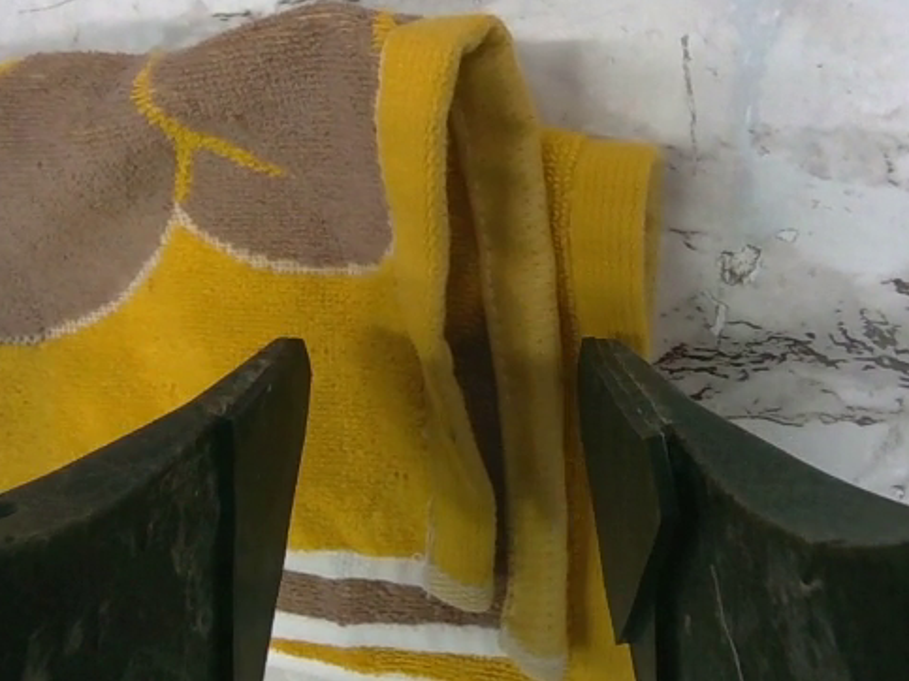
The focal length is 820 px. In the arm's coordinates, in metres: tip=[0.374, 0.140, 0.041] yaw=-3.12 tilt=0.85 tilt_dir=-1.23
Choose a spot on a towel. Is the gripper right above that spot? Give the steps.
Towel: pixel (25, 237)
Going straight down, the gripper lands at: (444, 354)
Gap right in the picture ≈ -0.102 m
Gap up in the picture ≈ 0.020 m
Picture right, in the arm's axes = (cos(yaw), sin(yaw)) = (cos(-3.12), sin(-3.12)) = (-1.000, -0.022)
Picture up, in the arm's axes = (-sin(yaw), cos(yaw)) = (0.022, -1.000)
Move = gap right * picture right + gap up * picture up = -0.102 * (-1.000, -0.022) + 0.020 * (0.022, -1.000) = (0.102, -0.018) m
New position = tip + move = (0.374, 0.140) + (0.102, -0.018) = (0.476, 0.122) m
Length of the move = sqrt(0.102^2 + (-0.018)^2) = 0.104 m
Lined up (within 0.02 m)? 0.104 >= 0.02, so no
